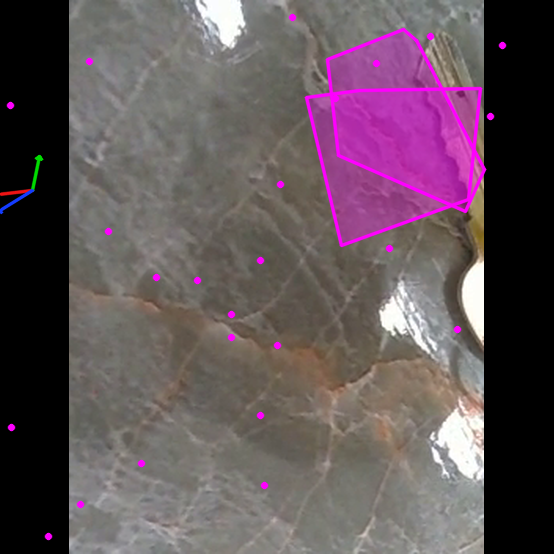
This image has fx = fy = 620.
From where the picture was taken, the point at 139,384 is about 8.2 centimetres away.
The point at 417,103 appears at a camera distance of 9.5 centimetres.
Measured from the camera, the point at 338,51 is 9.0 centimetres away.
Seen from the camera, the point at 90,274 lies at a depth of 7.9 centimetres.
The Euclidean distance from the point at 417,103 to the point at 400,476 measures 5.8 centimetres.
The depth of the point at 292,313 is 8.9 centimetres.
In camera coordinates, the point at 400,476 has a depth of 9.7 centimetres.
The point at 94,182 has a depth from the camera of 7.9 centimetres.
